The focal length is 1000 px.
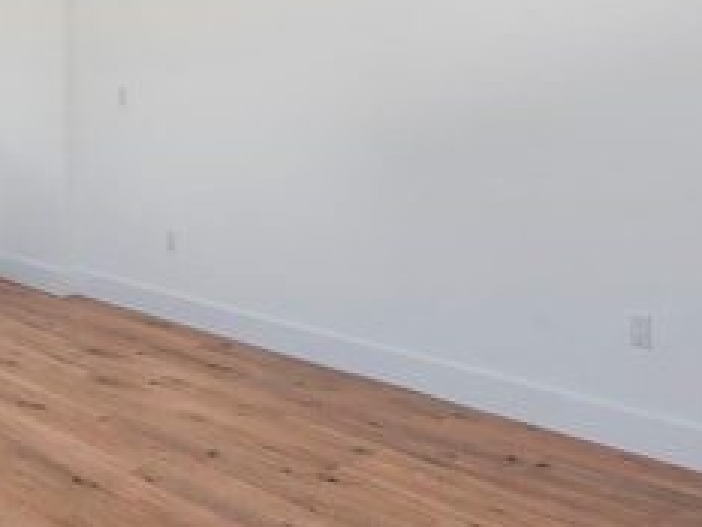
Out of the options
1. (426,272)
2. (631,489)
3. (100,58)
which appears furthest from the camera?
(100,58)

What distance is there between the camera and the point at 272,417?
4109 mm

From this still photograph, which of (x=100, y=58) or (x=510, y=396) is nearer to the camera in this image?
(x=510, y=396)

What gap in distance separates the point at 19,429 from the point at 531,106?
2324mm

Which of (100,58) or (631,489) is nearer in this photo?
(631,489)

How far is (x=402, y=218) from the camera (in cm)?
447

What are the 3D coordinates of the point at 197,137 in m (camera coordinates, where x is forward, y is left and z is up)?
(5.16, 0.80, 0.66)

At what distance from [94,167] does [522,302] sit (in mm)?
2635

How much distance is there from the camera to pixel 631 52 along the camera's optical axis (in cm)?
380

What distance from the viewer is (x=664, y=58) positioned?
12.3 feet

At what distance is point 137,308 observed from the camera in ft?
18.2

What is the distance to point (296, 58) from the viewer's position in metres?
4.70

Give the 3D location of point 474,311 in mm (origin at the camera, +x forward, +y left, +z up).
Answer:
(4340, -472, -177)

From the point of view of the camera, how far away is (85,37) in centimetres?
557

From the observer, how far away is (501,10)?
4056 millimetres

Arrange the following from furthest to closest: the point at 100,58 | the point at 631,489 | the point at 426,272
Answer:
the point at 100,58
the point at 426,272
the point at 631,489

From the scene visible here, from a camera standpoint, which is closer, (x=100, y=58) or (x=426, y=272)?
(x=426, y=272)

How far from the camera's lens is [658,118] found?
3.79m

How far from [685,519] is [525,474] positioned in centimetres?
49

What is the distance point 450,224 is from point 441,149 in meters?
0.31

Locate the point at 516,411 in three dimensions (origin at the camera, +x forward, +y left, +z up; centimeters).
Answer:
(426, -61, -55)

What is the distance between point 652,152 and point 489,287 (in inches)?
33.2

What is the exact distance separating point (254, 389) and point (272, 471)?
0.84 meters
